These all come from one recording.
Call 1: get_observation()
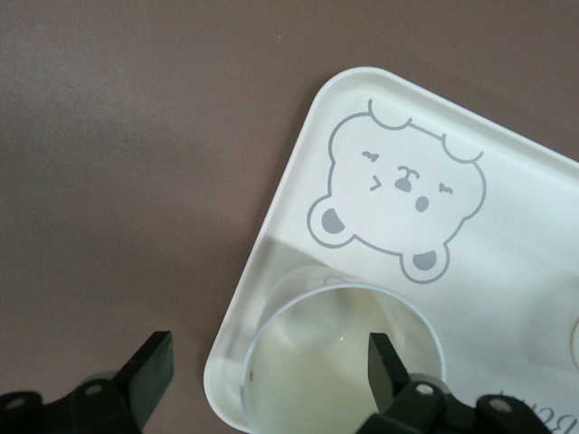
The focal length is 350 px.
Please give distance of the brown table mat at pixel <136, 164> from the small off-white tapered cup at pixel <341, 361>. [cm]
16.2
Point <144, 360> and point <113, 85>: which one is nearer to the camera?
point <144, 360>
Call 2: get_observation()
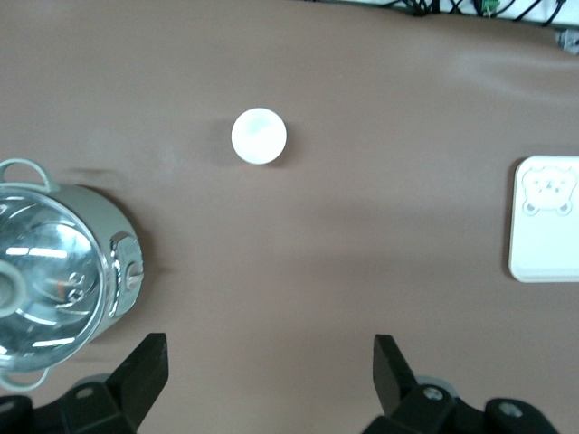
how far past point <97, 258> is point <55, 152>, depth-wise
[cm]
10.9
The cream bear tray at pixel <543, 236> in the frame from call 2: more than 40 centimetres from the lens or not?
Yes
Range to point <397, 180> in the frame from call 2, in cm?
59.8
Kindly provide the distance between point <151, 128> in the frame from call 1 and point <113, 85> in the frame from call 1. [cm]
3.1
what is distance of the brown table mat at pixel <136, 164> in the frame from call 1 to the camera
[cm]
19.9
